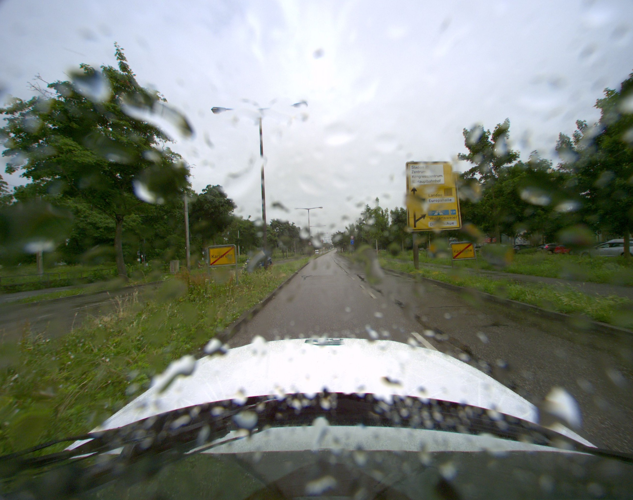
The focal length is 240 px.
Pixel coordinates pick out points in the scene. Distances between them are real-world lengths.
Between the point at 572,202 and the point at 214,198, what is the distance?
2857 centimetres

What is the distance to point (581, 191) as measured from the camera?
51.9 feet

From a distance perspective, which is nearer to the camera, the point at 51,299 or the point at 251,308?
the point at 251,308

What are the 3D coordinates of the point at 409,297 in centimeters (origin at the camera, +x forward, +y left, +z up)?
(756, -284, -154)

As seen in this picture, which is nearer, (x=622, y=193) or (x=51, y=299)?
(x=51, y=299)

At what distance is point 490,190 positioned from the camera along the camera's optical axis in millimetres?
15611

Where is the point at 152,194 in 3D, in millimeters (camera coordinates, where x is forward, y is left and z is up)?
(16169, 11499, 3613)

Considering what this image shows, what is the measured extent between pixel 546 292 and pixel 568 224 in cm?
1653

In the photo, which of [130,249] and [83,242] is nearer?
[83,242]

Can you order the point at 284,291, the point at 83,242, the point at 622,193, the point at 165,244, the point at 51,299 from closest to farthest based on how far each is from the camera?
the point at 284,291
the point at 51,299
the point at 622,193
the point at 83,242
the point at 165,244

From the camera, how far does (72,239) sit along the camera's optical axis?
31370 mm

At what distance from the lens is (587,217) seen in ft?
48.6

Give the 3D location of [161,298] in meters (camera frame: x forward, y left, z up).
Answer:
(5.96, 4.02, -1.25)

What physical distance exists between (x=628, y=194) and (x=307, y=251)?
39.4 m

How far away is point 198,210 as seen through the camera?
24.9m

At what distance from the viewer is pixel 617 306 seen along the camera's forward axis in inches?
174

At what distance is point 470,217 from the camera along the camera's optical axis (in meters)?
15.0

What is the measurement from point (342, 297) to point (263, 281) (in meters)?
3.15

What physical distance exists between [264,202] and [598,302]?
13.3 m

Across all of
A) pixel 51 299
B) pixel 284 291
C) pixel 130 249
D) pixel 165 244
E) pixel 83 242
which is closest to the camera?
pixel 284 291

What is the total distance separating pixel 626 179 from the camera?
1365 centimetres

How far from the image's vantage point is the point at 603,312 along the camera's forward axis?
4.46m

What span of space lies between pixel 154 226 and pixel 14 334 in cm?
4230
